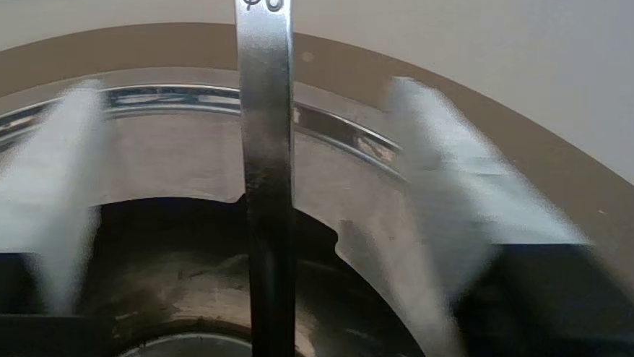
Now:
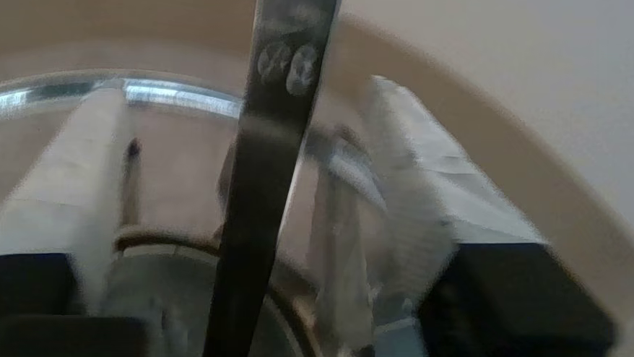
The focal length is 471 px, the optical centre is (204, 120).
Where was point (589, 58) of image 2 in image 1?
[487, 43]
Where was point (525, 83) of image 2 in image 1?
[444, 63]
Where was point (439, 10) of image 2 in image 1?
[369, 27]
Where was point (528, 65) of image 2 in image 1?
[444, 52]
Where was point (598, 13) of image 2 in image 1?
[487, 16]
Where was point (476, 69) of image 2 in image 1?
[406, 59]
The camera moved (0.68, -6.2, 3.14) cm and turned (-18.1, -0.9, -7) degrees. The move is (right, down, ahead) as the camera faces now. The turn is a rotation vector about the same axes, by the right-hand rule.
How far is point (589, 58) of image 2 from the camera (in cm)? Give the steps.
In image 1: (487, 43)
Lens distortion: small
Without the rotation = (487, 43) rotated by (18.1, 0.9, 7) degrees = (543, -83)
Disparity in y = -83 - 58 = -141 px
Pixels from centre = -83 - 120 = -203 px
Depth = (focal length × move down - pixels from centre × move ahead) / disparity = (471 × (-6.2) - (-203) × 3.14) / (-141) = (-2920.2 - (-637.42)) / (-141) = -2282.78 / (-141) = 16.2 cm
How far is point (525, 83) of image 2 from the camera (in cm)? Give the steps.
In image 1: (444, 63)
Lens distortion: small
Without the rotation = (444, 63) rotated by (18.1, 0.9, 7) degrees = (489, -66)
Disparity in y = -66 - 83 = -149 px
Pixels from centre = -66 - 120 = -186 px
Depth = (focal length × move down - pixels from centre × move ahead) / disparity = (471 × (-6.2) - (-186) × 3.14) / (-149) = (-2920.2 - (-584.04)) / (-149) = -2336.16 / (-149) = 15.7 cm
